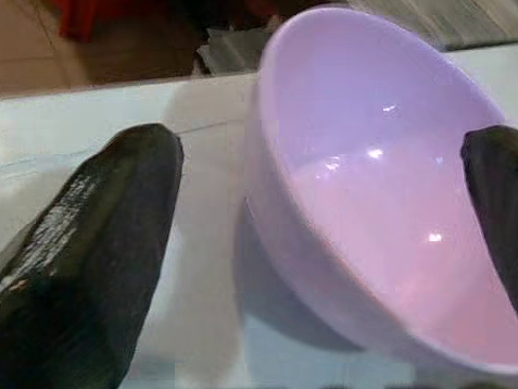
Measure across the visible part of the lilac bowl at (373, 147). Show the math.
True span: about 12.0 cm
Opposite edges: (353, 10), (405, 359)
Span in pixels = sqrt((405 - 353)^2 + (359 - 10)^2) = 353 px
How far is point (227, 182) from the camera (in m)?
0.177
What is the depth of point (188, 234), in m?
0.155
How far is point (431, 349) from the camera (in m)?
0.106
